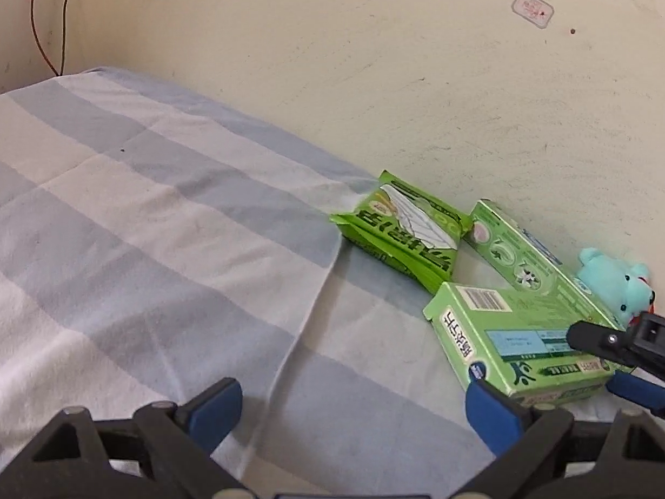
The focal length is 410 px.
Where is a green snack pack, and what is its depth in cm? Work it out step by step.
Location: (403, 225)
Edge pixels: (364, 199), (455, 258)
Span in pixels = √((455 − 364)² + (258 − 199)²) = 108 px
Real span ≈ 7.3 cm
Depth = focal length × real span ÷ span in pixels = 410 × 7.3 ÷ 108 = 27.7 cm
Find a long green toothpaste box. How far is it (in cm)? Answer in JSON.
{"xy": [504, 335], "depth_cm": 21.0}
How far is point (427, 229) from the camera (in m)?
0.281
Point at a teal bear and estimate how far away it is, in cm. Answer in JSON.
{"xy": [622, 287], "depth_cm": 30.2}
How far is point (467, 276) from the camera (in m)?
0.302
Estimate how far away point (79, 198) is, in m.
0.199
